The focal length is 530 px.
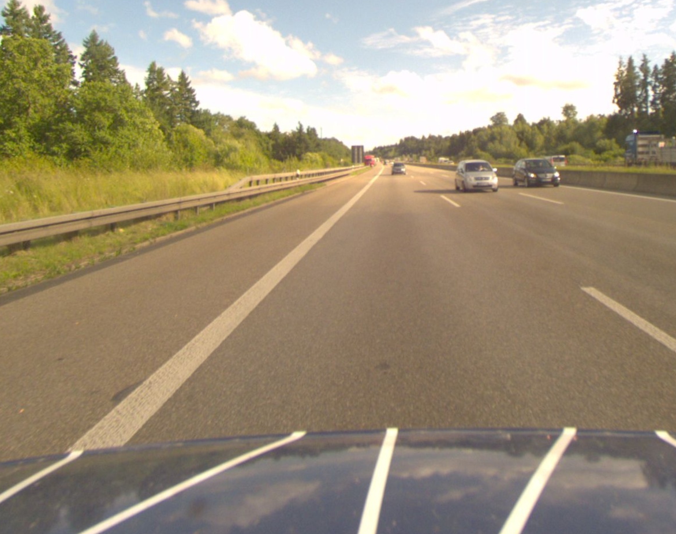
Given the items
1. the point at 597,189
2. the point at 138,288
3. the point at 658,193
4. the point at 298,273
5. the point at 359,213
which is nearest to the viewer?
the point at 138,288

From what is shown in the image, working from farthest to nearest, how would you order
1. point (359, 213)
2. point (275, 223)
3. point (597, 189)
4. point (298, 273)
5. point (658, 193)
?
point (597, 189), point (658, 193), point (359, 213), point (275, 223), point (298, 273)

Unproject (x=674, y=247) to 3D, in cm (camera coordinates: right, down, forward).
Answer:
(604, -32, 889)

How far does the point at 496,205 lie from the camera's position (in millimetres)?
18171

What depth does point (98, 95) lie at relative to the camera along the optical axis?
59640mm

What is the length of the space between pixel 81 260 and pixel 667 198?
18433 mm

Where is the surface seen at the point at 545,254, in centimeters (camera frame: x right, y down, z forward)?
(363, -23, 888)

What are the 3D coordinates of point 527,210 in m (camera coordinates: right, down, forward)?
(6.06, -1.79, 16.09)

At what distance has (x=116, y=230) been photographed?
11.9m

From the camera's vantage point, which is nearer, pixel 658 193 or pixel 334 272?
pixel 334 272

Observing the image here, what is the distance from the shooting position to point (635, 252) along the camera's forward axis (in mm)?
8628

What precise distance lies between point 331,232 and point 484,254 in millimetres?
4621

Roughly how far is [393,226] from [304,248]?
369 centimetres

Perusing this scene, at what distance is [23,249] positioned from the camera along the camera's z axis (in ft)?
28.2

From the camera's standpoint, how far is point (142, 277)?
8.58 meters

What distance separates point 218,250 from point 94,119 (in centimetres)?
6070

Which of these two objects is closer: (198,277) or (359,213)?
(198,277)

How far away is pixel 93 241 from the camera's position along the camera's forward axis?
37.7ft

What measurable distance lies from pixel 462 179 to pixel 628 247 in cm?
1727

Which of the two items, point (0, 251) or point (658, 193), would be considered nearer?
point (0, 251)

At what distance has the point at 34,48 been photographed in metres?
60.8

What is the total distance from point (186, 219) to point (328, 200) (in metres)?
9.98

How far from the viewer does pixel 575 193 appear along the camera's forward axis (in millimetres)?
22020
